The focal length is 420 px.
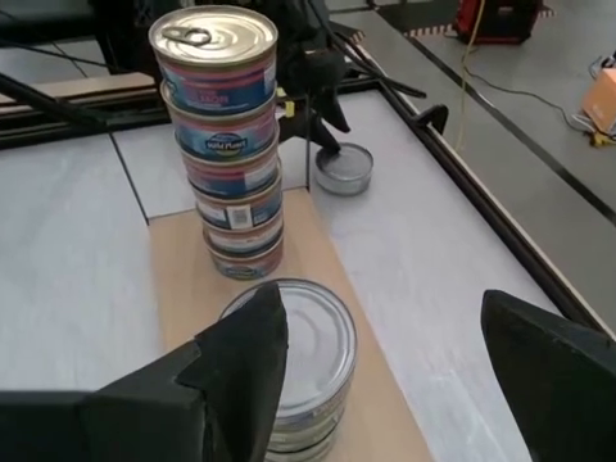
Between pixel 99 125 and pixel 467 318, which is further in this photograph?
pixel 99 125

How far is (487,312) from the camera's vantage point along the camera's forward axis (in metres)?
0.100

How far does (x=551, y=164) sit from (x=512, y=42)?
1.374 metres

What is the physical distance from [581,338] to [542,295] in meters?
0.500

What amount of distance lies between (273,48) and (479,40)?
309.0 cm

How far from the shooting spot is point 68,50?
0.874m

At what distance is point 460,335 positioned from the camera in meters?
0.465

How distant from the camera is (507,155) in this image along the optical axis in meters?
2.051

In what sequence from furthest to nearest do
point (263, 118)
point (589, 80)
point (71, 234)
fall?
1. point (589, 80)
2. point (71, 234)
3. point (263, 118)

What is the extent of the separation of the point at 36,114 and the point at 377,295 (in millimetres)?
608

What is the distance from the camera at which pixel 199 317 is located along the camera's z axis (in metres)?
0.433

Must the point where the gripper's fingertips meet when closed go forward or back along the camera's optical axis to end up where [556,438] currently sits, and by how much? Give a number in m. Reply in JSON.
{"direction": "back", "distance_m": 0.037}

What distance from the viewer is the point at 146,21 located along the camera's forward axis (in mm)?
627

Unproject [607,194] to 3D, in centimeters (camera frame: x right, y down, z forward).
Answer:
(146.5, -17.9, 188.3)

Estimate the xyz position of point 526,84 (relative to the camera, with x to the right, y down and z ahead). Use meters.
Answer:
(1.411, -0.948, 2.540)

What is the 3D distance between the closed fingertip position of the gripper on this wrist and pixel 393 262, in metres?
0.435

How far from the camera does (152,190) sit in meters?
0.614

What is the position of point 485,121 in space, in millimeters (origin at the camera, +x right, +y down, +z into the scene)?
(1004, -619, 2251)

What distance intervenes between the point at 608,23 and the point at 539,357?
424.9 centimetres

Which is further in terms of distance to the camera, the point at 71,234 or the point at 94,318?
the point at 71,234

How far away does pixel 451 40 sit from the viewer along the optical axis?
289.2cm

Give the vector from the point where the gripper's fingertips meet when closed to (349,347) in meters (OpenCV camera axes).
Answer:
(0.003, 0.049, 0.136)

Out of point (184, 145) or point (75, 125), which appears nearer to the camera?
point (184, 145)

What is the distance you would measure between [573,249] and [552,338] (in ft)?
6.278

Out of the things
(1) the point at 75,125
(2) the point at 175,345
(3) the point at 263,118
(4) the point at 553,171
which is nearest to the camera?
(3) the point at 263,118

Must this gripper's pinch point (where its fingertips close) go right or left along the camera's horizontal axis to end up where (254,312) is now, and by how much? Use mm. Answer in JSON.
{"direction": "left", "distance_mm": 32}

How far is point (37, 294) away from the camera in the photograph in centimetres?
50.4
